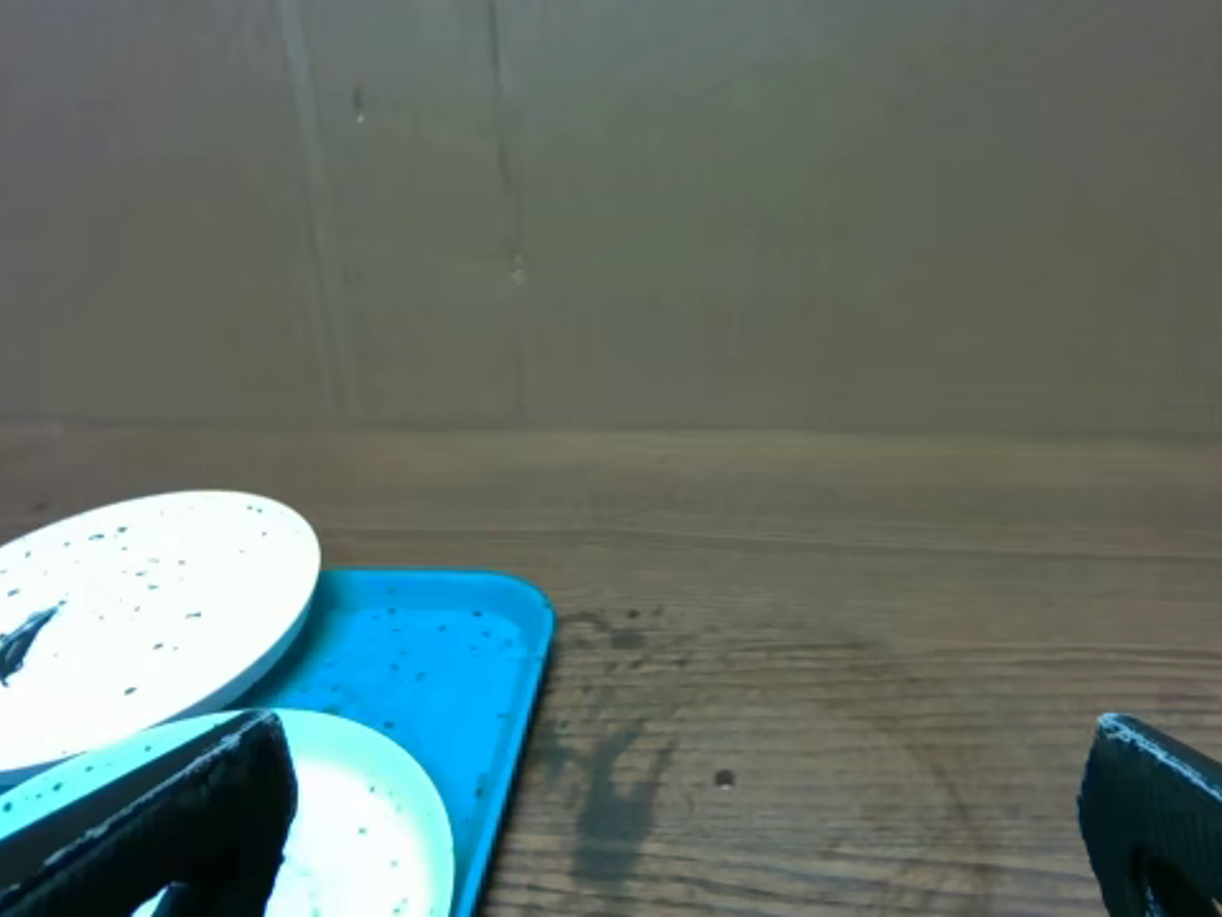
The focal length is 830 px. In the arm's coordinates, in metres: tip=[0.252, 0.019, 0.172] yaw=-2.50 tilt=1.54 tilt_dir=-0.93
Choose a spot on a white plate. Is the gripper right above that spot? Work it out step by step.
White plate: at (108, 625)
Going straight down, the gripper lands: below the image
Offset right in the image: about -0.283 m
Offset up in the image: about 0.248 m
Image right, in the arm's axes = (cos(yaw), sin(yaw)) = (cos(-2.50), sin(-2.50)) = (-0.801, -0.598)
Image up, in the arm's axes = (-sin(yaw), cos(yaw)) = (0.598, -0.801)
Move = offset right * image right + offset up * image up = -0.283 * (-0.801, -0.598) + 0.248 * (0.598, -0.801) = (0.375, -0.029) m
Goal = tip + move = (0.252, 0.019) + (0.375, -0.029) = (0.627, -0.010) m
Distance to move = sqrt(0.375^2 + (-0.029)^2) = 0.376 m
Lined up (within 0.02 m)? 0.376 >= 0.02, so no
